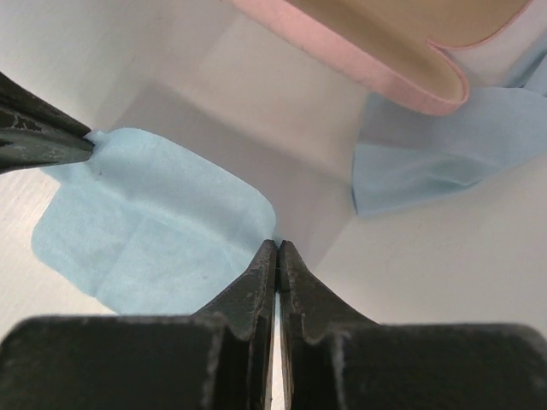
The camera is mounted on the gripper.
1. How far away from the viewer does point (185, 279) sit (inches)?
Roughly 8 inches from the viewpoint.
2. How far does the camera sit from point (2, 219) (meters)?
Roughly 0.20 meters.
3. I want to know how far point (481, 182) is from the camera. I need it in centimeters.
Its depth is about 18 centimeters.
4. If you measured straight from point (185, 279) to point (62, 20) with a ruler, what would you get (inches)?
roughly 6 inches
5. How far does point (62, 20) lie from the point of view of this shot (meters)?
I'd estimate 0.19 meters.
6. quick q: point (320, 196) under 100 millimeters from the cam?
No
